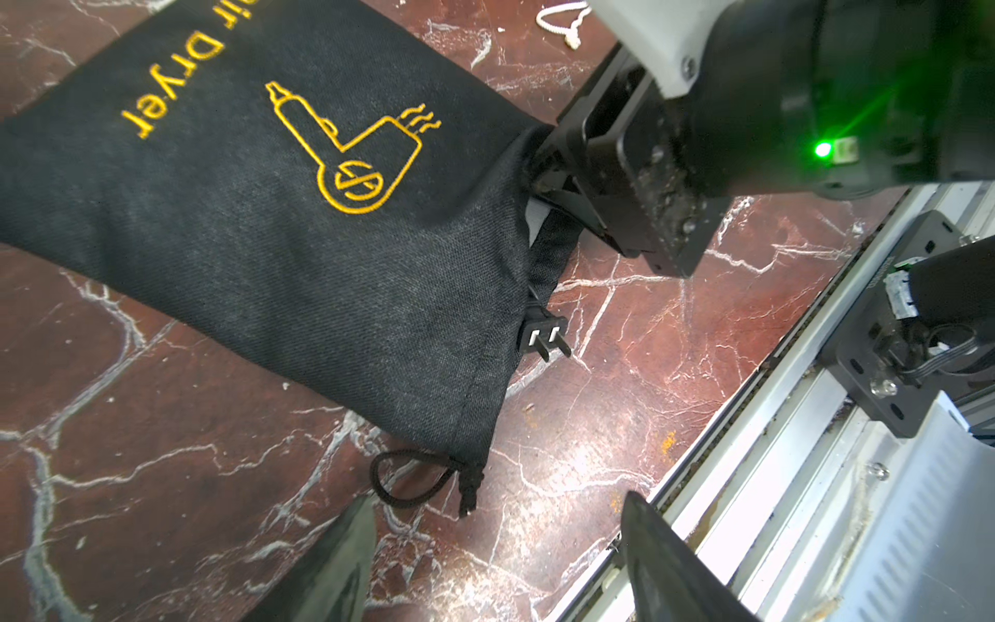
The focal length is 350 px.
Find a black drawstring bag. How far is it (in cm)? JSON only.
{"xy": [271, 169], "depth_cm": 15.6}
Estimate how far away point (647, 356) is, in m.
0.219
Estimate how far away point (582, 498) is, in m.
0.187
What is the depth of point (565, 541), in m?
0.180
